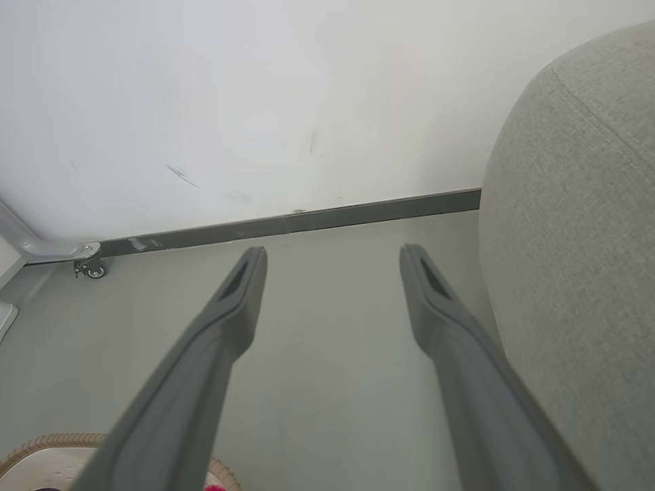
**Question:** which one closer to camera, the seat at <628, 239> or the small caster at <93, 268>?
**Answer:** The closer one is the seat.

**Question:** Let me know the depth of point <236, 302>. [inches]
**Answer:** That's 3.3in.

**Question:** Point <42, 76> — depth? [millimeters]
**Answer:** 487mm or so.

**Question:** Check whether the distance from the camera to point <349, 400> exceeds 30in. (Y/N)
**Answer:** N

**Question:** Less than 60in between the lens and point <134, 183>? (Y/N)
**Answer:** Y

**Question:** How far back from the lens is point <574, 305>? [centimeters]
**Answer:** 18.0cm.

